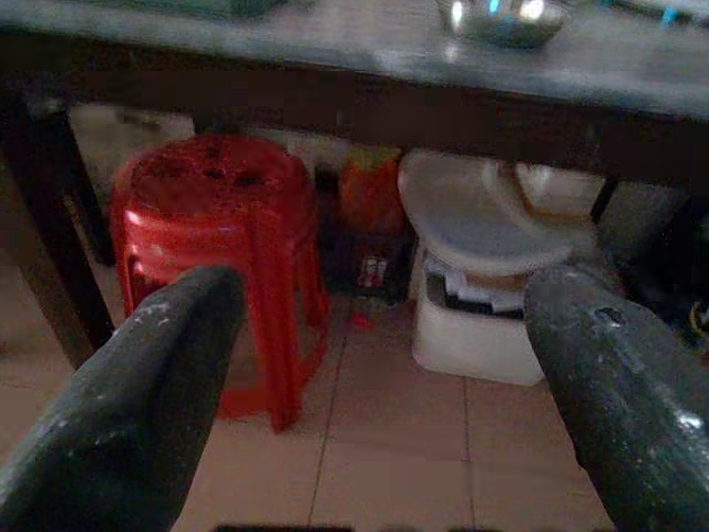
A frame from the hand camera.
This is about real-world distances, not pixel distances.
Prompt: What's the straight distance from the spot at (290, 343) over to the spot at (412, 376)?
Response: The distance separating the spot at (290, 343) and the spot at (412, 376) is roughly 342 mm.

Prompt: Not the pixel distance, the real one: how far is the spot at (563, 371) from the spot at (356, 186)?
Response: The spot at (563, 371) and the spot at (356, 186) are 928 mm apart.

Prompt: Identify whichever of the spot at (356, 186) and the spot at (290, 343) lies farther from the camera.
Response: As for the spot at (356, 186) and the spot at (290, 343), the farther away is the spot at (356, 186).

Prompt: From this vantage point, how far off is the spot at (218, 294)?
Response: The spot at (218, 294) is at a depth of 85 mm.

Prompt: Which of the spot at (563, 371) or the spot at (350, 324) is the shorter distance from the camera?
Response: Of the spot at (350, 324) and the spot at (563, 371), the one nearer the lens is the spot at (563, 371).

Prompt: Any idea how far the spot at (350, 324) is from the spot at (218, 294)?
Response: The spot at (350, 324) and the spot at (218, 294) are 978 mm apart.

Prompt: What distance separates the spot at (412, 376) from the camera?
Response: The distance from the camera to the spot at (412, 376) is 969 mm.

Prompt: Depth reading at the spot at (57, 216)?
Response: The depth of the spot at (57, 216) is 607 mm.

